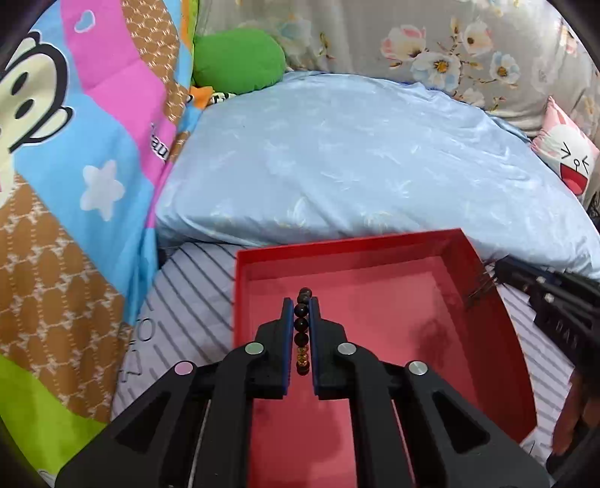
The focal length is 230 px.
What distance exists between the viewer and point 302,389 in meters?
0.163

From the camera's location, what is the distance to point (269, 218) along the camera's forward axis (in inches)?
9.51

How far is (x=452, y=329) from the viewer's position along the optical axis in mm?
188

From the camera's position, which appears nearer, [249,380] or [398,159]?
[249,380]

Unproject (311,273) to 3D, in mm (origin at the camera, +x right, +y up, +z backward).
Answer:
(12, -29, -231)

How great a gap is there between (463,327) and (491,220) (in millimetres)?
169

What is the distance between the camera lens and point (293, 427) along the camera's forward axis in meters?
0.141

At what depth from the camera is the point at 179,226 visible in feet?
0.833

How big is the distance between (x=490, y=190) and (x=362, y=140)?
250 millimetres

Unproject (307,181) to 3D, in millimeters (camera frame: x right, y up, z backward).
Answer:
(9, 77, -275)

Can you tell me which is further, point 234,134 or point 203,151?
point 234,134

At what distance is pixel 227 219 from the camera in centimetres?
24.6

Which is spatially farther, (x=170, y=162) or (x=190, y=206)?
(x=170, y=162)

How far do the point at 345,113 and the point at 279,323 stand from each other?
497mm

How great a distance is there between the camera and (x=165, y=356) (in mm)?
176

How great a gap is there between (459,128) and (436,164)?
35.3cm

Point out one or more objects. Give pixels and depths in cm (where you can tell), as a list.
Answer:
- cartoon-print blanket (75, 188)
- green cushion (240, 60): 53.9 cm
- dark bracelet (302, 330)
- red tray (413, 240): 21.6 cm

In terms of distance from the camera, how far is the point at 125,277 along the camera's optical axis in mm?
198
